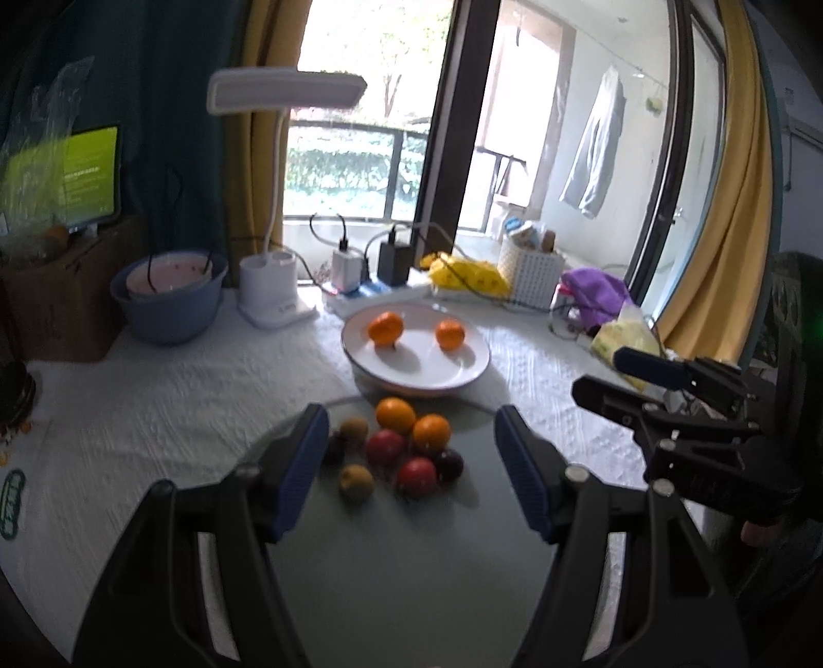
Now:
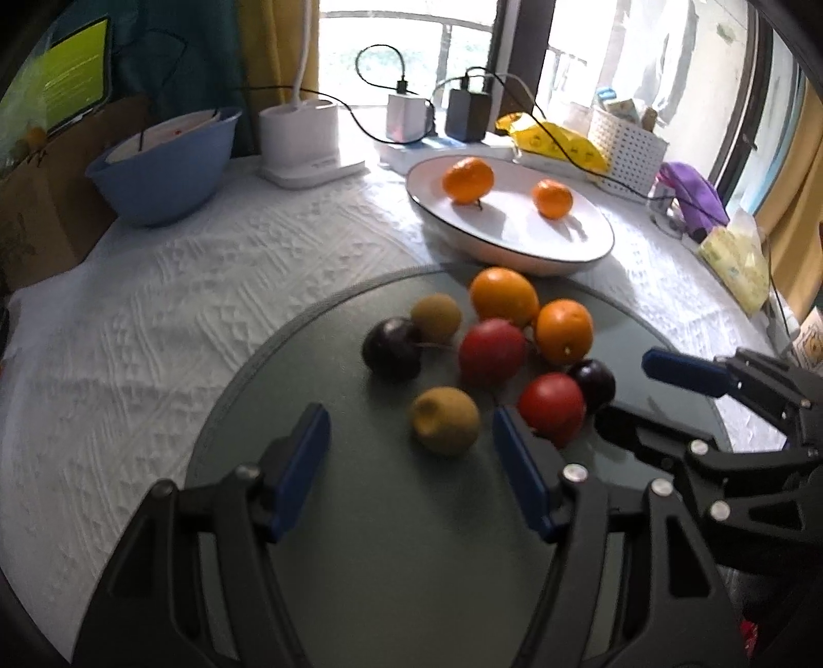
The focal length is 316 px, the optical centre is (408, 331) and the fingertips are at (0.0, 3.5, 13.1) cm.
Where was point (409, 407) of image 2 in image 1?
[338, 476]
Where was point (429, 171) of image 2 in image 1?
[359, 322]
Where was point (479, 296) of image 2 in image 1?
[380, 417]
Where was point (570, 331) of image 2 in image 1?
[431, 434]
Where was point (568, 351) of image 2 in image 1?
[428, 445]
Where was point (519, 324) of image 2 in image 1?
[403, 432]
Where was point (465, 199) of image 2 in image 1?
[384, 343]
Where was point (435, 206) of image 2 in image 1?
[362, 349]
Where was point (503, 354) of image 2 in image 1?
[388, 448]
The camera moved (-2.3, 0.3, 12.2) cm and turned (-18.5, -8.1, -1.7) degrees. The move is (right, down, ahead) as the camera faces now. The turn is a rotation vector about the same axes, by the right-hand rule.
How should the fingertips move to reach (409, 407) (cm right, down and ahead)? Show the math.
Same point in image 1: (338, 476)
Lens distortion: too large to triangulate
Estimated depth ≈ 13.4 cm
Right of the camera = (x - centre x) * depth / focal length = (409 - 408) * 13.4 / 316 = 0.0 cm
Down from the camera = (y - centre y) * depth / focal length = (407 - 331) * 13.4 / 316 = 3.2 cm
From the fingertips = (right, down, depth) - fingertips = (0.0, 3.2, 13.4) - (0.0, 3.5, 13.1) = (0.0, -0.3, 0.3) cm
Between the fingers? yes
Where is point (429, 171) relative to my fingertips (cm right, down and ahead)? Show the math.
Same point in image 1: (359, 322)
Lens distortion: too large to triangulate
Estimated depth ≈ 25.2 cm
Right of the camera ≈ 1.8 cm
Down from the camera ≈ -14.1 cm
From the fingertips = (right, down, depth) - fingertips = (1.8, -14.1, 25.2) - (0.0, 3.5, 13.1) = (1.8, -17.6, 12.1) cm
Between the fingers? no
